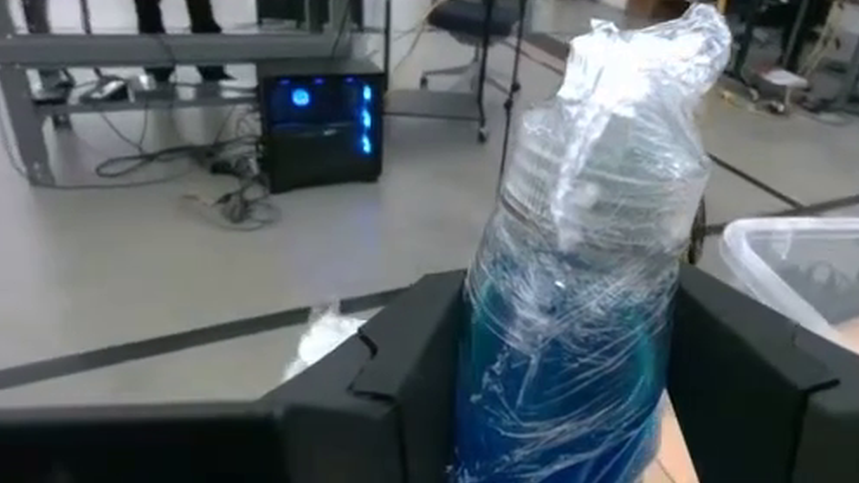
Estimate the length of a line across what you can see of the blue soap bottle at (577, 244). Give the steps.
Real size ~ 2.9 cm
Opposite edges: (485, 226), (679, 264)
Apparent size = sqrt((679 - 485)**2 + (264 - 226)**2) = 198 px
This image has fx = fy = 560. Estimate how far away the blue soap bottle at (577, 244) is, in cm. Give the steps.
Distance = focal length * real size / apparent size = 560 * 2.9 / 198 = 8.2 cm
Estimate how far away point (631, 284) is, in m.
0.079
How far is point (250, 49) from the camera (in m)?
2.197
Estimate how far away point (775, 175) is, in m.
2.984
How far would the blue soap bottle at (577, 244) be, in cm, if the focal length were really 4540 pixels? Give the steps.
Distance = focal length * real size / apparent size = 4540 * 2.9 / 198 = 66.5 cm
